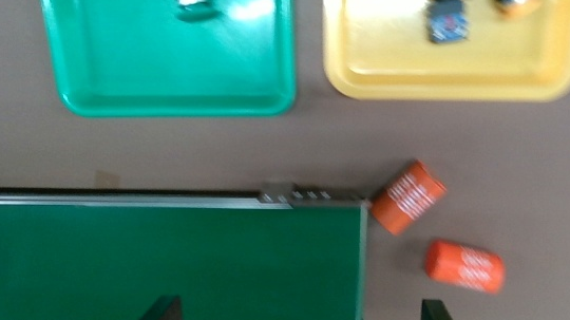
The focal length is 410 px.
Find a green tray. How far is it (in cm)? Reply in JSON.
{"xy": [126, 58], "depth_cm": 44.5}
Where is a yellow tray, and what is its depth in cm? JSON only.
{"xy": [379, 53], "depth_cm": 44.6}
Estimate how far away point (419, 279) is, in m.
0.525
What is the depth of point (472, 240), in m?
0.509
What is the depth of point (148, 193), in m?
0.489
